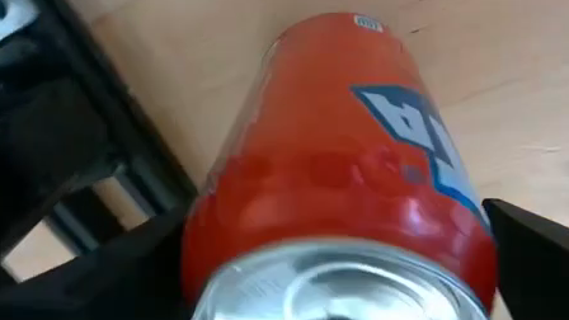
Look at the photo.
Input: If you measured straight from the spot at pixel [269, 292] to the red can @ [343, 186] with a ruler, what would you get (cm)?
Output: The distance from the spot at pixel [269, 292] to the red can @ [343, 186] is 2.2 centimeters.
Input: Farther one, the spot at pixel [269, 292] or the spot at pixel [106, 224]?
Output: Given the spot at pixel [269, 292] and the spot at pixel [106, 224], the farther one from the lens is the spot at pixel [106, 224].
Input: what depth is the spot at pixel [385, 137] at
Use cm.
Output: In camera coordinates, the spot at pixel [385, 137] has a depth of 7.9 centimeters.
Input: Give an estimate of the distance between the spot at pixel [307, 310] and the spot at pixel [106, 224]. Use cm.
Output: The real-world distance between the spot at pixel [307, 310] and the spot at pixel [106, 224] is approximately 17.3 centimeters.
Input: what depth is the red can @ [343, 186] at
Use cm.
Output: In camera coordinates, the red can @ [343, 186] has a depth of 6.9 centimeters.
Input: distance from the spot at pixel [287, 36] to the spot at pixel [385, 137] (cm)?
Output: The spot at pixel [287, 36] and the spot at pixel [385, 137] sit about 9.2 centimeters from each other.
